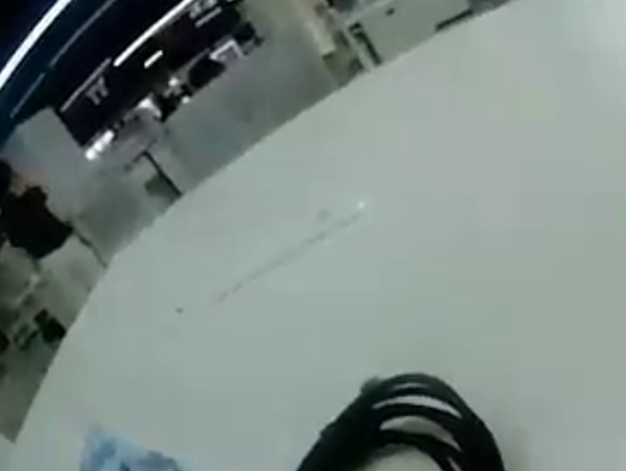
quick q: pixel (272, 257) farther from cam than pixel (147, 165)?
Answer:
No.
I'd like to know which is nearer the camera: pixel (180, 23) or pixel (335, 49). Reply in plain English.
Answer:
pixel (335, 49)
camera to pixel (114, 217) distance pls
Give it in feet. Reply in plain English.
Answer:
It's about 9.4 ft away.
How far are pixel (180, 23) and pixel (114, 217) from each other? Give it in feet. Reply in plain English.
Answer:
Close to 4.8 ft.
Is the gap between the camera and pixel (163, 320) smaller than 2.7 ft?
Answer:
Yes.
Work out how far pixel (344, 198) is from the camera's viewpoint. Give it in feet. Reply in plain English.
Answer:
1.5 ft from the camera.
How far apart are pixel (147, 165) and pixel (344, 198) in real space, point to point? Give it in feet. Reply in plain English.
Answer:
approx 11.2 ft
